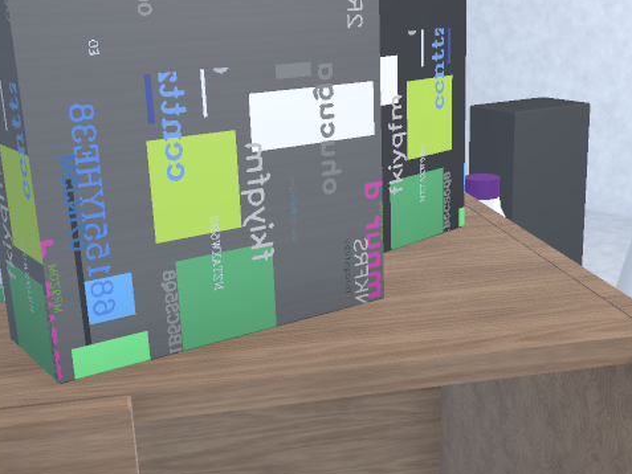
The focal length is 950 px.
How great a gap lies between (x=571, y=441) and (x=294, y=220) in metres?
0.203

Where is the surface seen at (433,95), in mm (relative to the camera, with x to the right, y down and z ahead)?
(68, -82, 550)

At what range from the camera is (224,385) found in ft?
1.233

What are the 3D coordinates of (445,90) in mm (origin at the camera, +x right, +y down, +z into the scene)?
(76, -86, 557)

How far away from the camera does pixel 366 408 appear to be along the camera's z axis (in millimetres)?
734

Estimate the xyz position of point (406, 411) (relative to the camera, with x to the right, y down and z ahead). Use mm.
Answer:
(71, 138, 741)

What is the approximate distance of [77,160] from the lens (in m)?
0.366

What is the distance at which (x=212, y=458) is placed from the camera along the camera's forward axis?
0.721m

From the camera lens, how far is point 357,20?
0.423m

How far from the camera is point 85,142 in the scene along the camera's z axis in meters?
0.366

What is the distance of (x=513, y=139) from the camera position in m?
2.904

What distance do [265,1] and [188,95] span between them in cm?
5.1

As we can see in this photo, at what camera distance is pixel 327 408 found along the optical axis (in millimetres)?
728

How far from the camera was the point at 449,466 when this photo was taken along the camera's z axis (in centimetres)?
73.4
